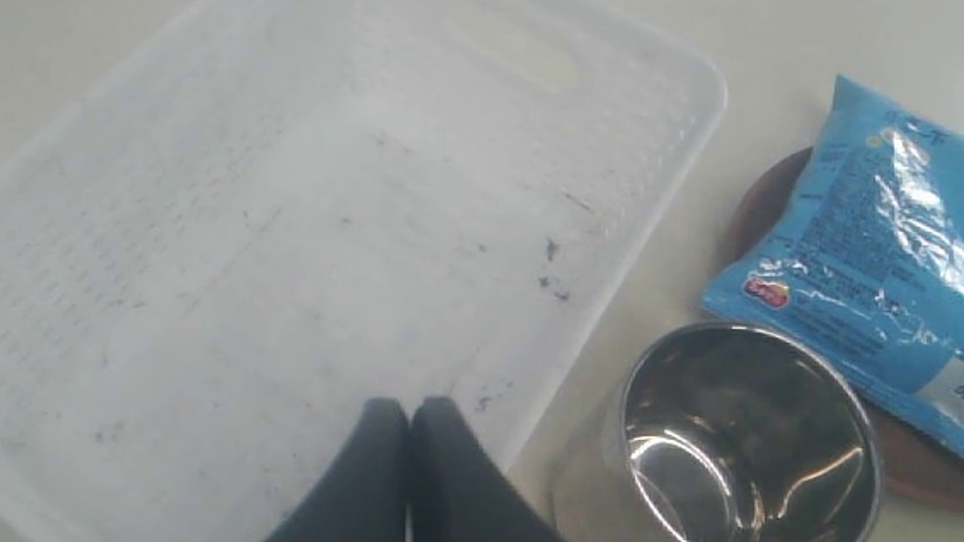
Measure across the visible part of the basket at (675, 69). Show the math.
Physical span ≈ 24.7 cm
Edges: (11, 523), (612, 10)
Apparent span = sqrt((612 - 11)^2 + (523 - 10)^2) = 790 px
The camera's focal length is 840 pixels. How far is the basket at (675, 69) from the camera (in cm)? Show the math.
Distance = focal length * physical span / apparent span = 840 * 24.7 / 790 = 26.3 cm
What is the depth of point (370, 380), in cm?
29.1
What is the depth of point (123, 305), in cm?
29.0
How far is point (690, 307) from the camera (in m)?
0.325
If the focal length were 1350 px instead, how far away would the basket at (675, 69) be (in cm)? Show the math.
Distance = focal length * physical span / apparent span = 1350 * 24.7 / 790 = 42.2 cm
